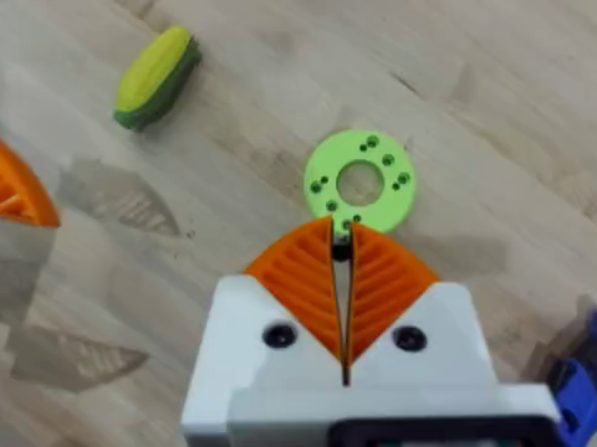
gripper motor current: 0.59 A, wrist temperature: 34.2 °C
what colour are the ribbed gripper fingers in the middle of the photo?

the ribbed gripper fingers are orange.

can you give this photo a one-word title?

gripper

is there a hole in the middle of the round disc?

yes, the round disc has a big hole in its centre.

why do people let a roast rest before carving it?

resting lets the juices settle back into the meat so it stays moist when it's cut.

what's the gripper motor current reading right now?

the gripper motor current is 0.59 A.

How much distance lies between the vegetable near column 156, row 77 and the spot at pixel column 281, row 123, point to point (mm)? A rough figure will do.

about 101 millimeters

